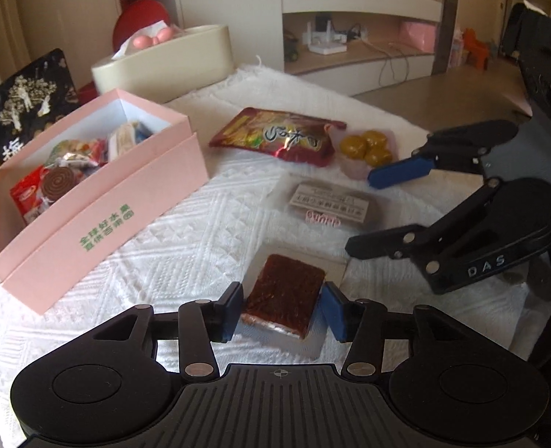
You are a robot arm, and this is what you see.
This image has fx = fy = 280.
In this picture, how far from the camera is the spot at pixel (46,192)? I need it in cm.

18.6cm

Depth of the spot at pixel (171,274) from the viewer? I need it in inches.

7.1in

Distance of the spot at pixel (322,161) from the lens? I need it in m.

0.244m

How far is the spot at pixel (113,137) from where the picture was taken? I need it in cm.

23.8cm

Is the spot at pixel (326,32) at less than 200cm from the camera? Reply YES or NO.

YES

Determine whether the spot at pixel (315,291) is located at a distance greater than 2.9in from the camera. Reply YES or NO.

YES

